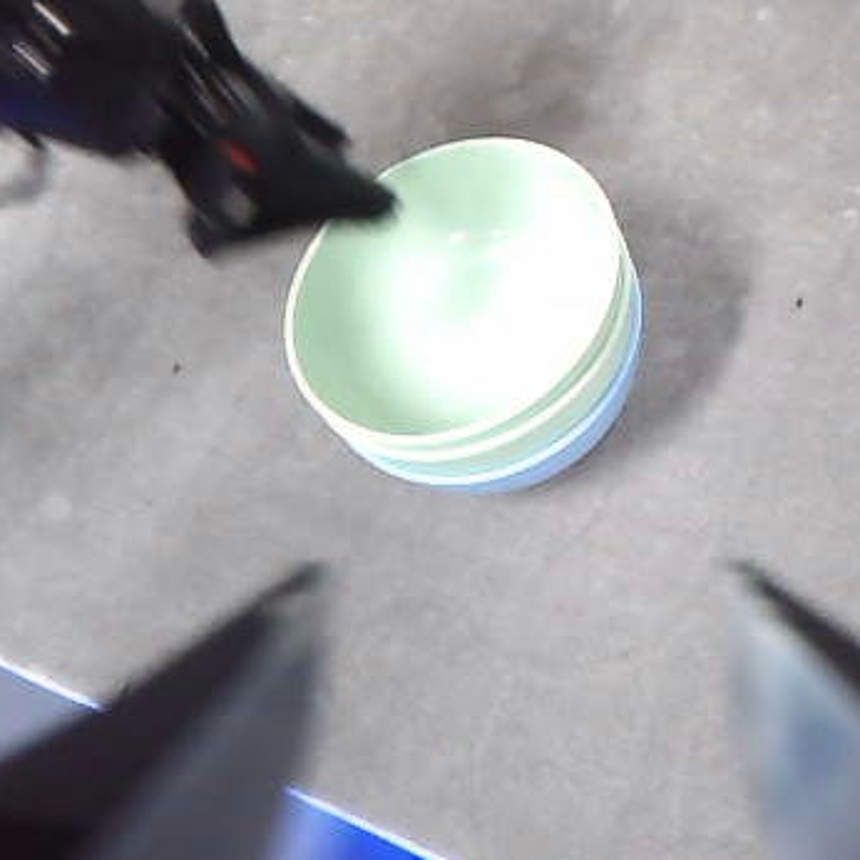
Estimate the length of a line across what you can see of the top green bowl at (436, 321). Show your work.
Actual size ≈ 13.5 cm
Opposite edges: (324, 415), (586, 174)
Size in the image = √((586 − 324)² + (415 − 174)²) = 356 px
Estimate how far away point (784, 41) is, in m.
0.536
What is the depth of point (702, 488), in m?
0.445
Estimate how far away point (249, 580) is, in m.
0.485
